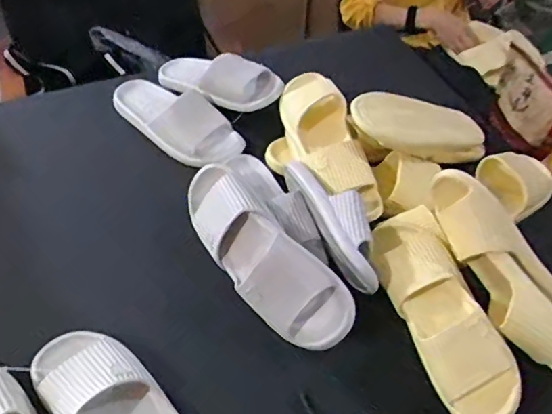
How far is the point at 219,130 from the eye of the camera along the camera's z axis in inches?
38.20

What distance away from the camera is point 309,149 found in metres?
0.899

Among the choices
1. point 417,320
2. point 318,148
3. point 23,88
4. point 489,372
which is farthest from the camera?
point 23,88

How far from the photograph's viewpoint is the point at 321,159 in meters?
0.848

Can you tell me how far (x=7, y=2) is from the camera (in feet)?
4.512

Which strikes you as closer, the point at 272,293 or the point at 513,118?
the point at 272,293

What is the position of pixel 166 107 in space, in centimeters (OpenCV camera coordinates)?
(-20.9, -19.0, 98.3)

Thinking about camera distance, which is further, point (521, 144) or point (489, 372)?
point (521, 144)

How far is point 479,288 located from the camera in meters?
0.753

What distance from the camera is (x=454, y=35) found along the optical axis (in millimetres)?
1380

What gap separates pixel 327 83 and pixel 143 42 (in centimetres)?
72.0

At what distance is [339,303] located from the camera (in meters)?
0.660

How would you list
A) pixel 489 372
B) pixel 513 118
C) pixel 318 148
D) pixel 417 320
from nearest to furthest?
pixel 489 372 < pixel 417 320 < pixel 318 148 < pixel 513 118

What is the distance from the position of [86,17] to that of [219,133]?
709 mm

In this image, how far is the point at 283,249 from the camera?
0.674 meters

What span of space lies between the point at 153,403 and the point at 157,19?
1.129m

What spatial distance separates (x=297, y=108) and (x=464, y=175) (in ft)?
1.159

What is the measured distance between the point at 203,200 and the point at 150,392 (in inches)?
11.58

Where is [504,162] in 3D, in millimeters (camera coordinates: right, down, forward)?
(384, -75, 866)

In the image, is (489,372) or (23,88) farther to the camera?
(23,88)

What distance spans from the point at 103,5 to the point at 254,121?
719 mm

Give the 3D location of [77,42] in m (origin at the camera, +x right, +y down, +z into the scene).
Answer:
(-0.556, -0.460, 1.436)

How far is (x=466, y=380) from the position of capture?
617 mm
